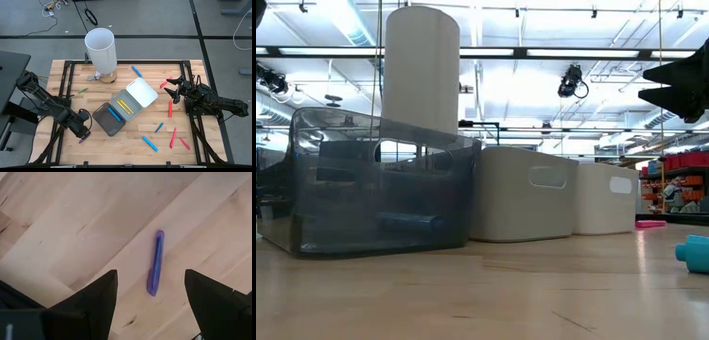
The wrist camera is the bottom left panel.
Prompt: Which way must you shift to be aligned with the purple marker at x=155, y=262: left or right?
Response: right

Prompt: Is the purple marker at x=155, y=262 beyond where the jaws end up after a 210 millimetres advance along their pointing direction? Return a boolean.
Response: false

